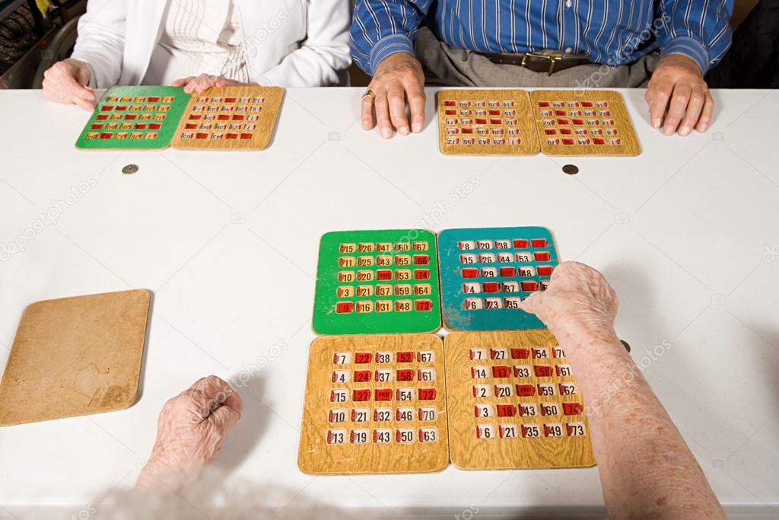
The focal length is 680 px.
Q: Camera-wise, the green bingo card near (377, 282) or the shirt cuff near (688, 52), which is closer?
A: The nearer one is the green bingo card.
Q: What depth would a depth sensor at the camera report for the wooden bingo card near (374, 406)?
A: 88.1cm.
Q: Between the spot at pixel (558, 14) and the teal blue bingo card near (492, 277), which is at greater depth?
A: Probably the spot at pixel (558, 14).
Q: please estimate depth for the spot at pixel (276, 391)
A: Somewhere near 90.8cm.
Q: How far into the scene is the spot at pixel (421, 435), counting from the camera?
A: 86.0cm, roughly.
